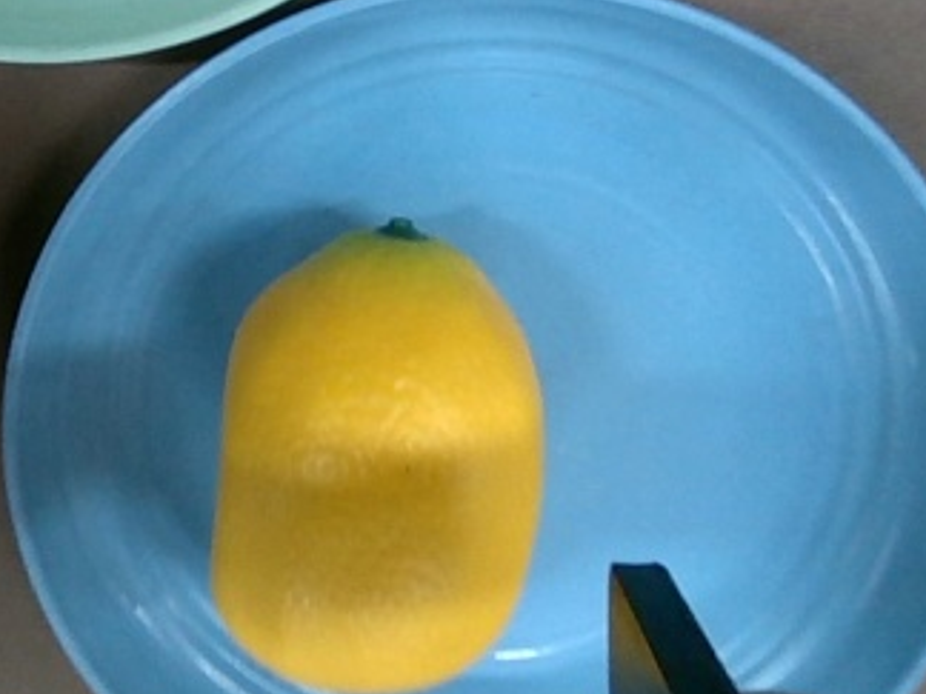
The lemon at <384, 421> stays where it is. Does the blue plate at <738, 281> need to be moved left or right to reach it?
Left

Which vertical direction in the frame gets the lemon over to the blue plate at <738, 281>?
Up

